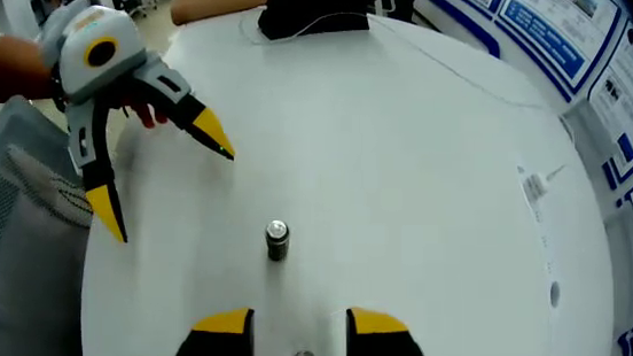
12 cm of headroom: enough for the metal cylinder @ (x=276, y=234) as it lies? Yes
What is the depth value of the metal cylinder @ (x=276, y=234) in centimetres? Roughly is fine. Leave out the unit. 14
